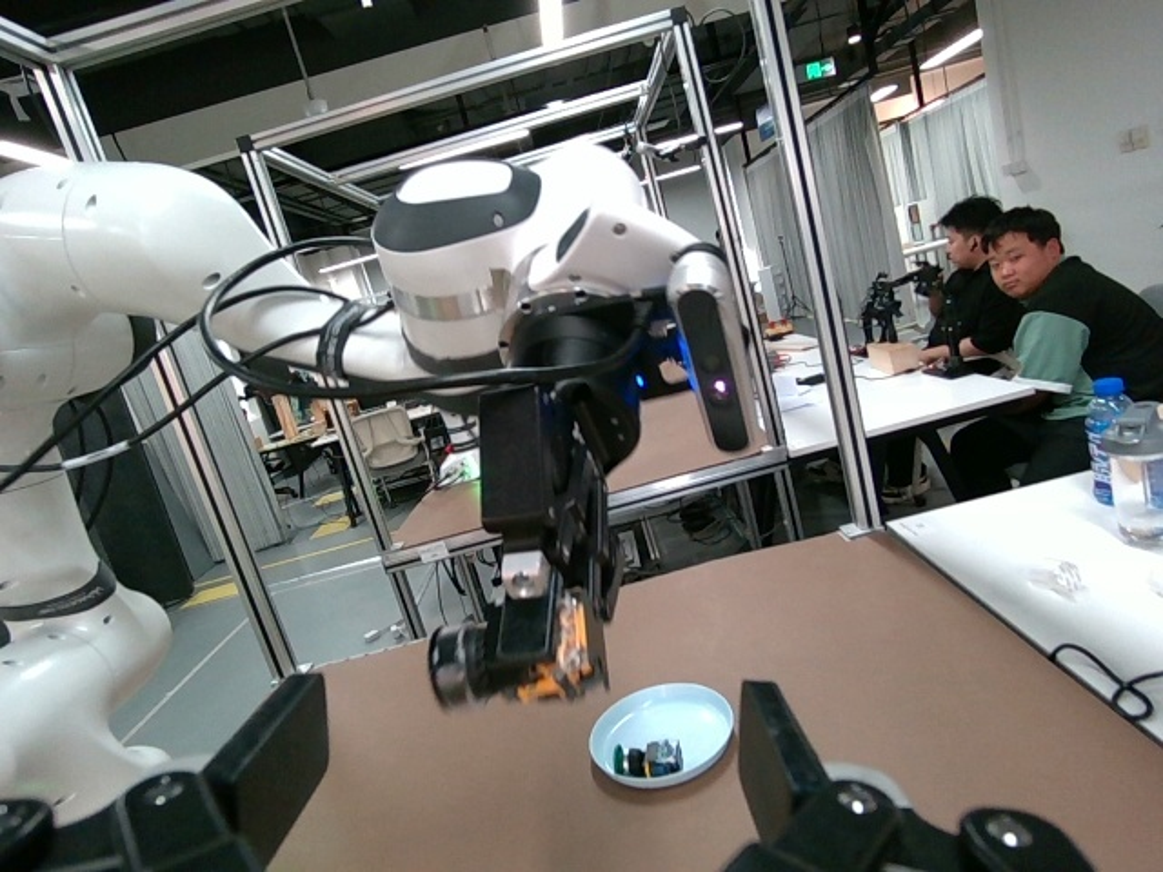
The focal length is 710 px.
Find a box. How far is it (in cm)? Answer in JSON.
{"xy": [894, 358], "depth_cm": 262.8}
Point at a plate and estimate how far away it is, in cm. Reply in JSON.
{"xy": [687, 716], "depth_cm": 89.2}
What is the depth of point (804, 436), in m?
2.114
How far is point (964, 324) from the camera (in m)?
2.584
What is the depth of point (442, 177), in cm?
38.9
